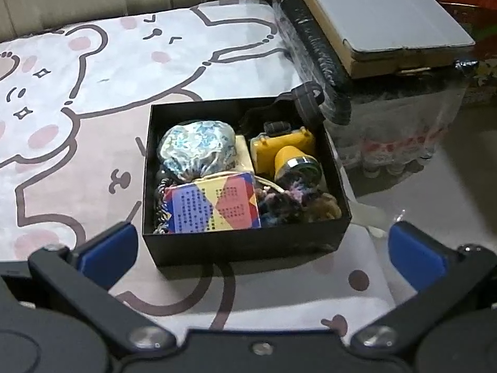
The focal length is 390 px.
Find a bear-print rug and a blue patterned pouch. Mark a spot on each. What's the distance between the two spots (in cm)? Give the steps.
Bear-print rug: at (48, 100), depth ≈ 49.7 cm
Blue patterned pouch: at (200, 147), depth ≈ 40.2 cm
Gap in the image plane ≈ 25.3 cm
Depth gap = 49.7 - 40.2 = 9.5 cm
Total distance = √(gap in the image plane² + depth gap²) = √(25.3² + 9.5²) = 27.0 cm
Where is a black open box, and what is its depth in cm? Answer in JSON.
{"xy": [242, 245], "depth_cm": 34.3}
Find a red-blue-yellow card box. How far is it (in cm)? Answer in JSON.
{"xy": [213, 208], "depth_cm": 35.0}
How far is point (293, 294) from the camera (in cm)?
34.6
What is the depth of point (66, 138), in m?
0.45
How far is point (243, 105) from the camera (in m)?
0.44
